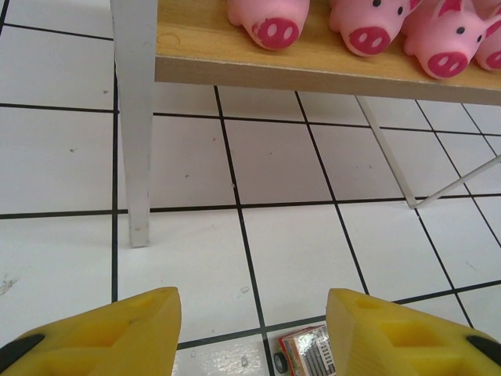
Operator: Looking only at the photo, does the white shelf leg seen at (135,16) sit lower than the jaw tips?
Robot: No.
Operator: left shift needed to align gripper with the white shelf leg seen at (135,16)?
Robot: Yes
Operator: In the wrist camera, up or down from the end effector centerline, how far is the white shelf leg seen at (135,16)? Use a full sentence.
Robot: The tool-frame vertical offset from the gripper line to the white shelf leg seen at (135,16) comes out to 3.1 in up.
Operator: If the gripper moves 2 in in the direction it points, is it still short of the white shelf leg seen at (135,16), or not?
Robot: No
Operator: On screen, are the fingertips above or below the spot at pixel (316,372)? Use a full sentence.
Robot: In the frame, the fingertips are above the spot at pixel (316,372).
